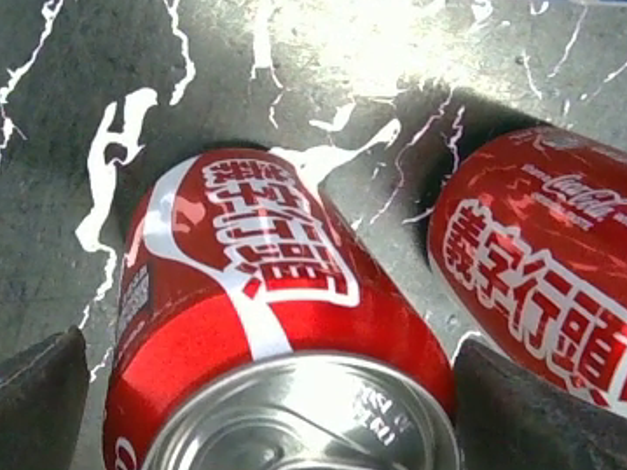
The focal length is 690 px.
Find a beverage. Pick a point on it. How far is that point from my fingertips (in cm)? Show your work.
Where the fingertips would meet: pixel (265, 350), depth ≈ 14.9 cm
Beverage: pixel (280, 446), depth ≈ 10.8 cm
Ahead = object depth − fingertip depth = 10.8 − 14.9 = -4.1 cm
Right of the fingertips ≈ 0.3 cm
Down from the fingertips ≈ 1.0 cm
Total distance = √(ahead² + right² + down²) = √((-4.1)² + 0.3² + 1.0²) = 4.2 cm
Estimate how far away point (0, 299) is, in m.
0.208
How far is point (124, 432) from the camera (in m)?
0.112
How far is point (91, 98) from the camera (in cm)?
19.0
